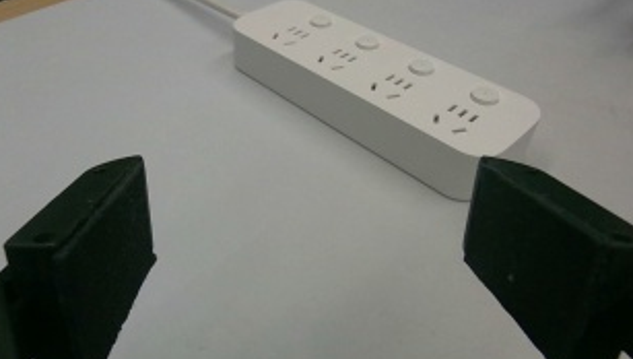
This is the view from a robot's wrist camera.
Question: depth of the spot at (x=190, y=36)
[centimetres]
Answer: 36.9 cm.

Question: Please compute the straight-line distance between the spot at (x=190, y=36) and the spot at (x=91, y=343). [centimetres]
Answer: 33.5 cm.

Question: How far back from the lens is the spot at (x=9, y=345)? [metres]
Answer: 0.055 m.

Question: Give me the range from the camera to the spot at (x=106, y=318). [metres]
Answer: 0.081 m.

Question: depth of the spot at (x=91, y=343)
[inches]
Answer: 3.0 in.

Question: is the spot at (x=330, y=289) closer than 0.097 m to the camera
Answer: No.

